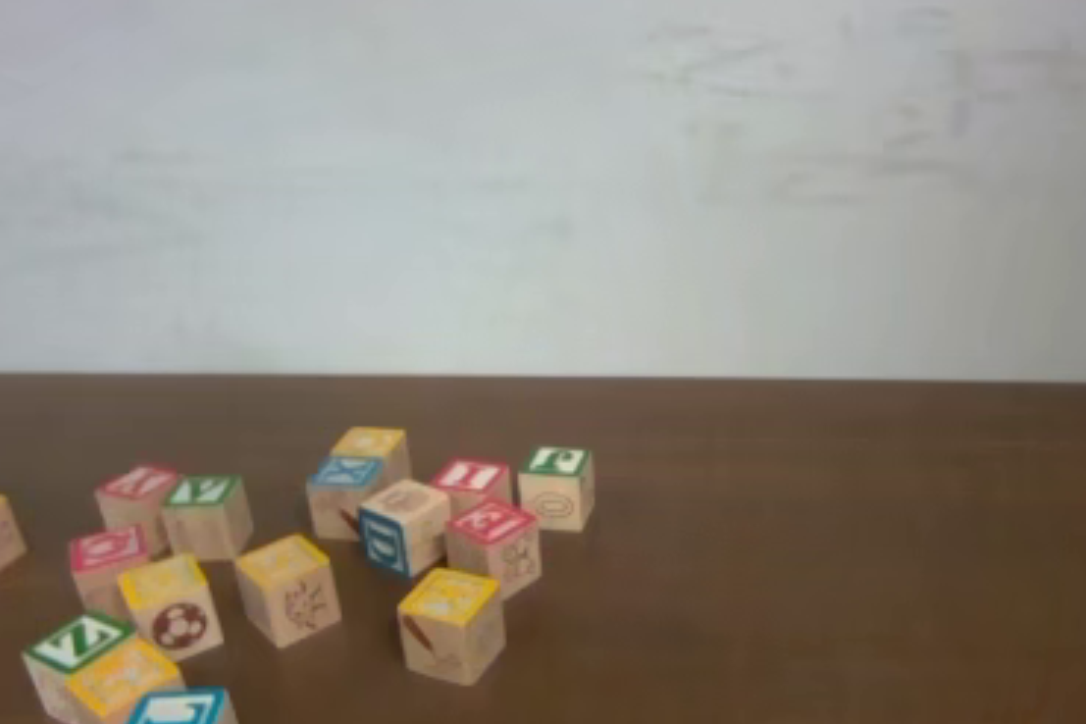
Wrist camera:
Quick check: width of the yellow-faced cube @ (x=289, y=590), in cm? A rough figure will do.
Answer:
About 4 cm, judging by the image.
